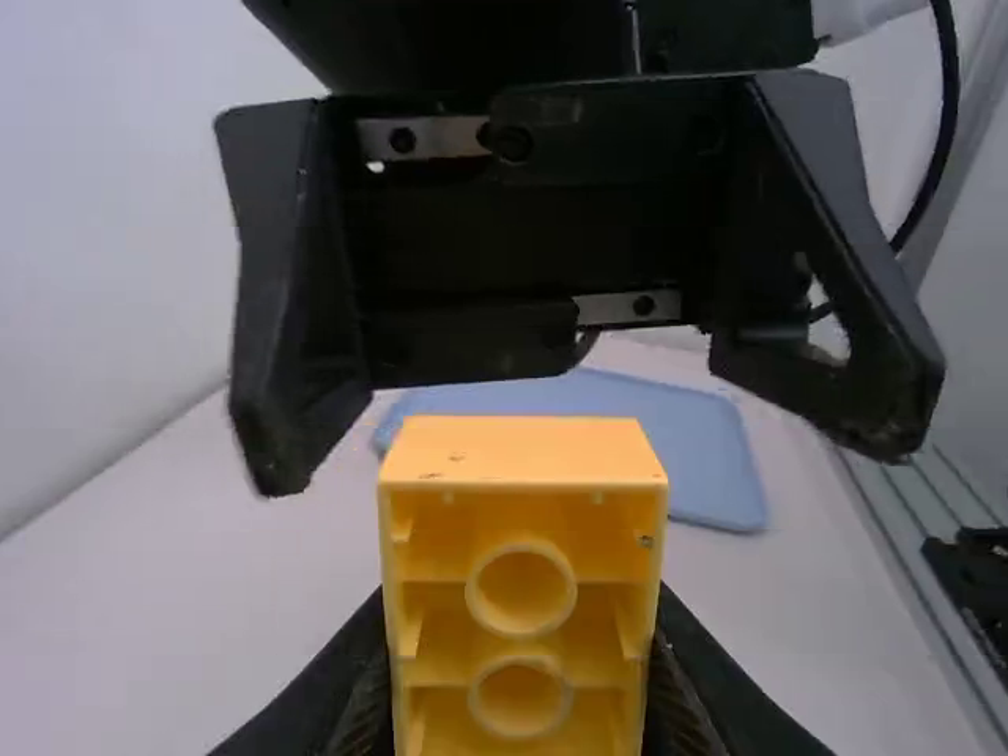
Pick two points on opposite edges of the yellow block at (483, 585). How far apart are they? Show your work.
True size ≈ 3.3 cm
Edges: (383, 585), (660, 585)
Size in the image = 660 - 383 = 277 px
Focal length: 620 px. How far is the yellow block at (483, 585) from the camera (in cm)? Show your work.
Depth = focal length * true size / size in the image = 620 * 3.3 / 277 = 7.4 cm
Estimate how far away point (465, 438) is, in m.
0.084
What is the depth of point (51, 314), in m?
0.461
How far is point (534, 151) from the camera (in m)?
0.129
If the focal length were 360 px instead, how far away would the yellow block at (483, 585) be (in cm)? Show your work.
Depth = focal length * true size / size in the image = 360 * 3.3 / 277 = 4.3 cm
